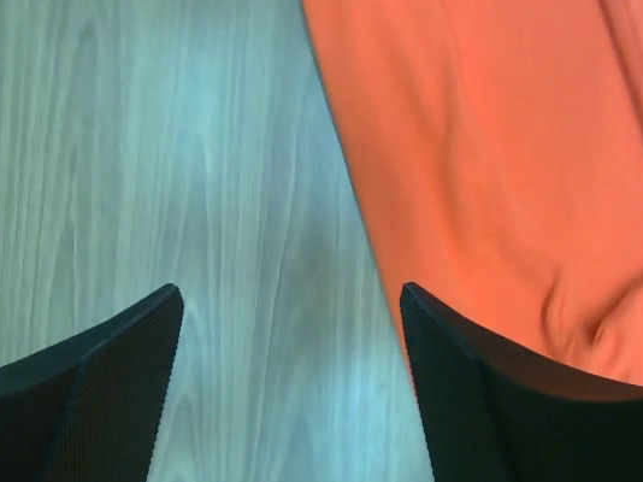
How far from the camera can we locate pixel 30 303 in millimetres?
262

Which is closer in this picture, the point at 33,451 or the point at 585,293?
the point at 33,451

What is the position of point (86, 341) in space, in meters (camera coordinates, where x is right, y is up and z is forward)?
(-0.049, -0.021, 0.097)

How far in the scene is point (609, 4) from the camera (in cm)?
25.3

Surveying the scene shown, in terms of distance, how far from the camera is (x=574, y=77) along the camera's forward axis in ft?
0.83

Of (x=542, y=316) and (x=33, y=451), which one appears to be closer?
(x=33, y=451)

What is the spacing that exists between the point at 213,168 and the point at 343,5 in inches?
4.36

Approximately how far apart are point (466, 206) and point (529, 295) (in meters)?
0.06

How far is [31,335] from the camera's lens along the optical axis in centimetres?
26.1

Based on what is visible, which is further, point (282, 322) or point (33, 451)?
point (282, 322)

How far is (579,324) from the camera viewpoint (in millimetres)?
252

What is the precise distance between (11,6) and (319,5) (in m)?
0.17

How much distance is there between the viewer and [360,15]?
249 mm

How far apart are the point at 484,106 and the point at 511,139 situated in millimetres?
21

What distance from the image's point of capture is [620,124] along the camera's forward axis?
0.26 m

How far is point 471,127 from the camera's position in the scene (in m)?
0.24

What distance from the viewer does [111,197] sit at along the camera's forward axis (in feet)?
0.85

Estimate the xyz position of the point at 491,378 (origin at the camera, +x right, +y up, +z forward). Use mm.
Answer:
(28, -23, 79)

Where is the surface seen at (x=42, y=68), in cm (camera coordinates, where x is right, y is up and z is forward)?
(-15.6, 9.7, 25.7)

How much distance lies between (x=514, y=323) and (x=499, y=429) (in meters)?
0.19

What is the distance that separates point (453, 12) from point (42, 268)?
26.1cm
